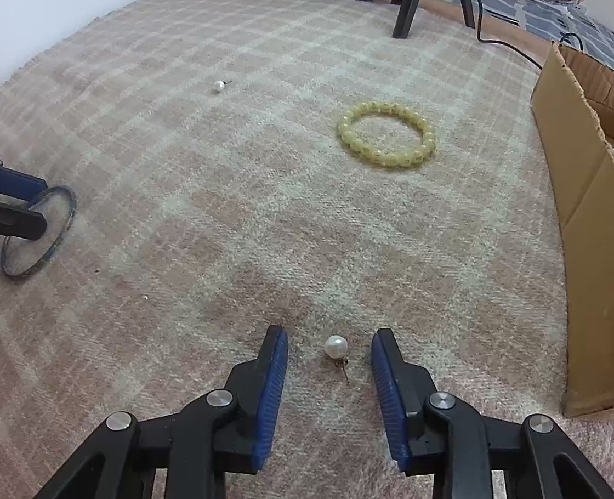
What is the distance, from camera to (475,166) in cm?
17.3

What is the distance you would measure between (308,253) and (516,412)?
0.111 m

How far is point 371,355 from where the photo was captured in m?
0.116

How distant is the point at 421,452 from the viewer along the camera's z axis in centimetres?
5.9

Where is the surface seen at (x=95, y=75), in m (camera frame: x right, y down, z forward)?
(-0.217, -0.174, 0.258)

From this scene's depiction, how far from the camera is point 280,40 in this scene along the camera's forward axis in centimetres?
26.8

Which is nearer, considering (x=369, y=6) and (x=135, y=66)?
(x=135, y=66)

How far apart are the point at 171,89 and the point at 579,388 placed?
1.025ft

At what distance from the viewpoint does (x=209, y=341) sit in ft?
0.411

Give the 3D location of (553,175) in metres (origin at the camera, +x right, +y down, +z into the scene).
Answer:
(0.152, -0.046, 0.165)

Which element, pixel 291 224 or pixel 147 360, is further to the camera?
pixel 291 224

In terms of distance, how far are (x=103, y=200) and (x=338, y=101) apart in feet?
0.521

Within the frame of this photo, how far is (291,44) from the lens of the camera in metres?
0.262

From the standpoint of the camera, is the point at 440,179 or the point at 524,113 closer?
the point at 440,179

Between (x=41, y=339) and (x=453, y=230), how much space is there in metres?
0.209

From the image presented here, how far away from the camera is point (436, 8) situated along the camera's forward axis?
350 mm

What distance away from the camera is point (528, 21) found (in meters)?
0.448

